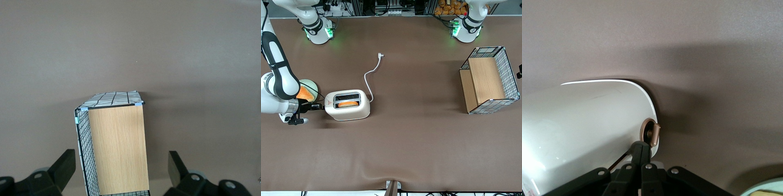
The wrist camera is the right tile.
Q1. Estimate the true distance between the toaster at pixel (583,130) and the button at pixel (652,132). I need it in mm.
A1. 93 millimeters

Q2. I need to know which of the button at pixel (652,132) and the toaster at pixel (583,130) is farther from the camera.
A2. the button

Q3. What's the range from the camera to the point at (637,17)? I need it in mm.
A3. 212 millimeters

